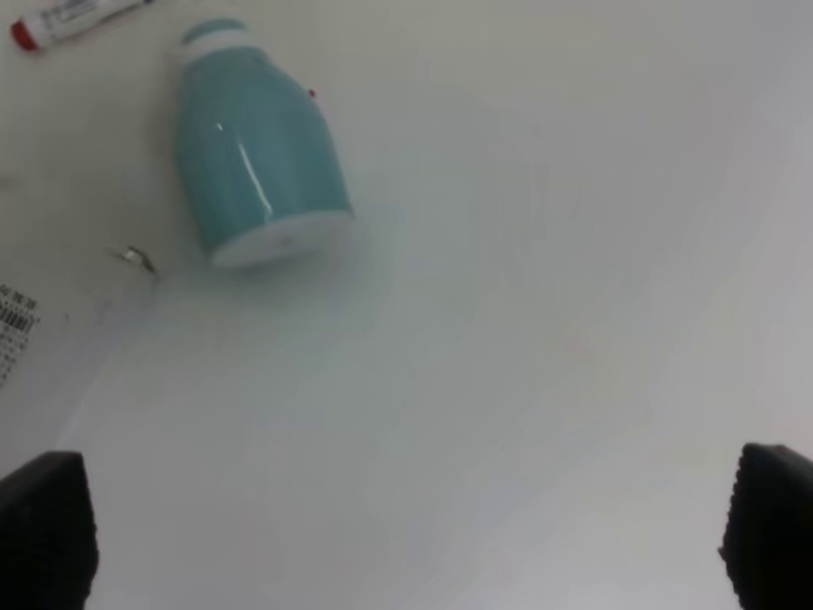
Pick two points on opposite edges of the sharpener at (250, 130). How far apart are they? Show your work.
True size ≈ 5.9 cm
Endpoints: (174, 153), (319, 110)
Apparent size = sqrt((319 - 174)^2 + (153 - 110)^2) = 151 px
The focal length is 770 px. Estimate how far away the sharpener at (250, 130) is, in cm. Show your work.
Distance from the camera = focal length * true size / apparent size = 770 * 5.9 / 151 = 30.1 cm
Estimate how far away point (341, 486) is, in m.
0.355
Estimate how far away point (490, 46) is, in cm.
39.2
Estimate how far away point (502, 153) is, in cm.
38.6
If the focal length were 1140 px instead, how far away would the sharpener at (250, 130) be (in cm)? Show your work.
Distance from the camera = focal length * true size / apparent size = 1140 * 5.9 / 151 = 44.5 cm
